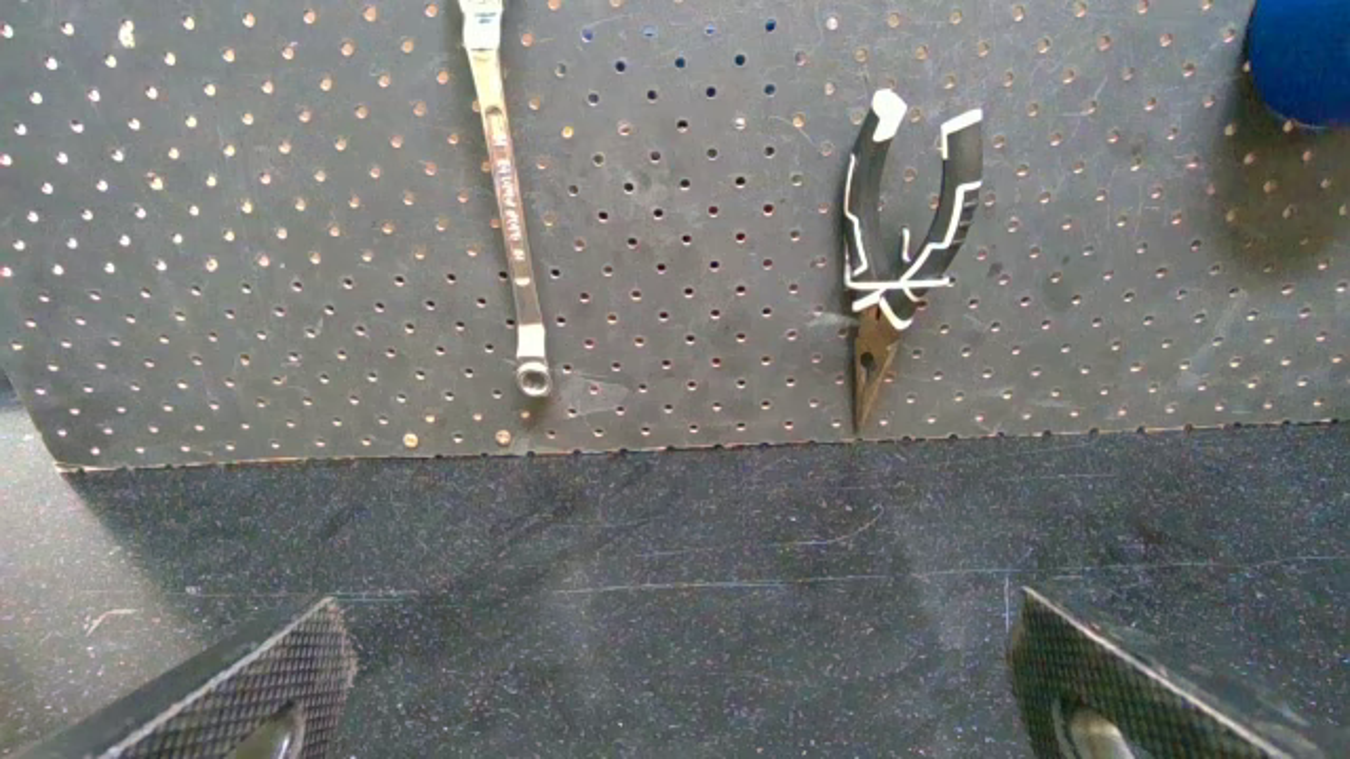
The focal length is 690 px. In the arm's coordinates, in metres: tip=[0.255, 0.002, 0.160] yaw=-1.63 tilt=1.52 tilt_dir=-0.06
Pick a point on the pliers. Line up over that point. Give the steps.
Pliers: pixel (889, 281)
Going straight down, the gripper lands: below the picture
Error right in the picture ≈ 0.091 m
Error up in the picture ≈ 0.239 m
Picture right, in the arm's axes = (cos(yaw), sin(yaw)) = (cos(-1.63), sin(-1.63)) = (-0.059, -0.998)
Picture up, in the arm's axes = (-sin(yaw), cos(yaw)) = (0.998, -0.059)
Move = error right × picture right + error up × picture up = 0.091 × (-0.059, -0.998) + 0.239 × (0.998, -0.059) = (0.233, -0.105) m
New position = tip + move = (0.255, 0.002) + (0.233, -0.105) = (0.488, -0.103) m
Length of the move = √(0.233² + (-0.105)²) = 0.256 m
Lined up to begin with (within 0.02 m)? 0.256 ≥ 0.02, so no
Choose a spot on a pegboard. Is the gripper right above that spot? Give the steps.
Pegboard: pixel (256, 292)
Going straight down, the gripper lands: below the picture
Error right in the picture ≈ -0.219 m
Error up in the picture ≈ 0.239 m
Picture right, in the arm's axes = (cos(yaw), sin(yaw)) = (cos(-1.63), sin(-1.63)) = (-0.059, -0.998)
Picture up, in the arm's axes = (-sin(yaw), cos(yaw)) = (0.998, -0.059)
Move = error right × picture right + error up × picture up = -0.219 × (-0.059, -0.998) + 0.239 × (0.998, -0.059) = (0.251, 0.204) m
New position = tip + move = (0.255, 0.002) + (0.251, 0.204) = (0.506, 0.206) m
Length of the move = √(0.251² + 0.204²) = 0.323 m
Lined up (within 0.02 m)? 0.323 ≥ 0.02, so no
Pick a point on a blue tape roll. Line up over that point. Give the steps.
Blue tape roll: pixel (1287, 87)
Going straight down, the gripper lands: below the picture
Error right in the picture ≈ 0.249 m
Error up in the picture ≈ 0.259 m
Picture right, in the arm's axes = (cos(yaw), sin(yaw)) = (cos(-1.63), sin(-1.63)) = (-0.059, -0.998)
Picture up, in the arm's axes = (-sin(yaw), cos(yaw)) = (0.998, -0.059)
Move = error right × picture right + error up × picture up = 0.249 × (-0.059, -0.998) + 0.259 × (0.998, -0.059) = (0.244, -0.264) m
New position = tip + move = (0.255, 0.002) + (0.244, -0.264) = (0.499, -0.262) m
Length of the move = √(0.244² + (-0.264)²) = 0.359 m
Lined up to begin with (within 0.02 m)? 0.359 ≥ 0.02, so no
